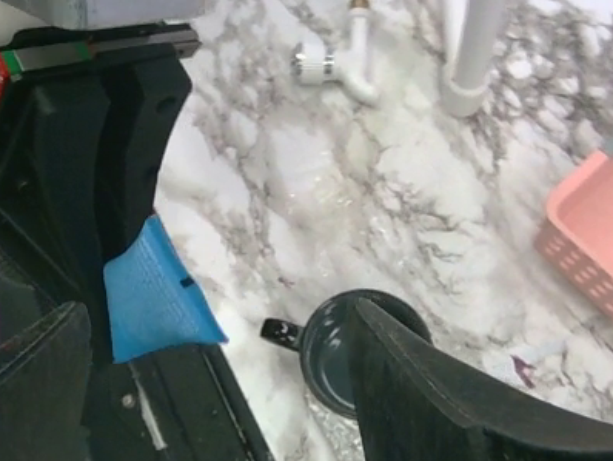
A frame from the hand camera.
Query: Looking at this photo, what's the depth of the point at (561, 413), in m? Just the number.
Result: 0.082
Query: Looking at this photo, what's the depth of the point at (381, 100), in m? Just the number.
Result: 0.579
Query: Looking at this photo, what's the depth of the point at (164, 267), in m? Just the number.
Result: 0.185
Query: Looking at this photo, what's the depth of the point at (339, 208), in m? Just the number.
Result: 0.550
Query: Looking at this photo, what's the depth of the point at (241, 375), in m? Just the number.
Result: 0.512
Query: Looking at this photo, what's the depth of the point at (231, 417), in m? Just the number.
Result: 0.504
